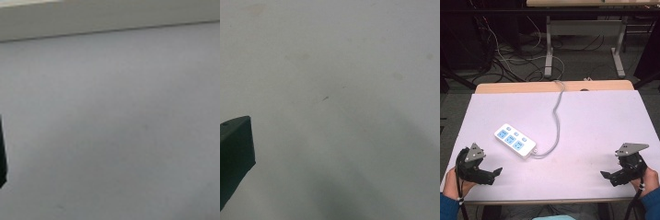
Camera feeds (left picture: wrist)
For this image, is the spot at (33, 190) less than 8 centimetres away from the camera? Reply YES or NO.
NO.
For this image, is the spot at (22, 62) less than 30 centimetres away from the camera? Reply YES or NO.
YES.
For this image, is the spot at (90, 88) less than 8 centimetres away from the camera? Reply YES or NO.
NO.
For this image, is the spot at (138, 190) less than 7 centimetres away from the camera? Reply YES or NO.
NO.
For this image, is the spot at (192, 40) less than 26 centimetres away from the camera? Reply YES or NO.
YES.
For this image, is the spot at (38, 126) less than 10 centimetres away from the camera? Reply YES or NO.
NO.
